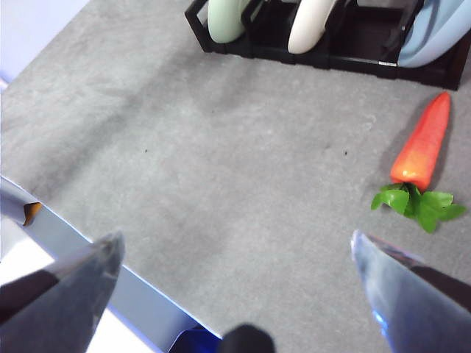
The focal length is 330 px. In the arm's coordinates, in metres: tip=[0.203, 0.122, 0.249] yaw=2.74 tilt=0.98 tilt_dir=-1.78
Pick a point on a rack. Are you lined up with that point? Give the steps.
Rack: at (331, 51)
Where the gripper would land, going straight down: (306, 333)
Offset right in the image ≈ 0.077 m
Offset up in the image ≈ 0.362 m
Image right, in the arm's axes = (cos(yaw), sin(yaw)) = (cos(2.74), sin(2.74)) = (-0.920, 0.391)
Image up, in the arm's axes = (-sin(yaw), cos(yaw)) = (-0.391, -0.920)
Move = offset right × image right + offset up × image up = 0.077 × (-0.920, 0.391) + 0.362 × (-0.391, -0.920) = (-0.212, -0.303) m
Target = tip + move = (0.203, 0.122) + (-0.212, -0.303) = (-0.009, -0.181) m
Length of the move = √((-0.212)² + (-0.303)²) = 0.370 m
Lined up (within 0.02 m)? 0.370 ≥ 0.02, so no
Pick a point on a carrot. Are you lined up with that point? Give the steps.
Carrot: at (423, 147)
Where the gripper would land, going straight down: (306, 333)
Offset right in the image ≈ 0.145 m
Offset up in the image ≈ 0.168 m
Image right, in the arm's axes = (cos(yaw), sin(yaw)) = (cos(2.74), sin(2.74)) = (-0.920, 0.391)
Image up, in the arm's axes = (-sin(yaw), cos(yaw)) = (-0.391, -0.920)
Move = offset right × image right + offset up × image up = 0.145 × (-0.920, 0.391) + 0.168 × (-0.391, -0.920) = (-0.199, -0.098) m
Target = tip + move = (0.203, 0.122) + (-0.199, -0.098) = (0.004, 0.024) m
Length of the move = √((-0.199)² + (-0.098)²) = 0.222 m
Lined up (within 0.02 m)? 0.222 ≥ 0.02, so no
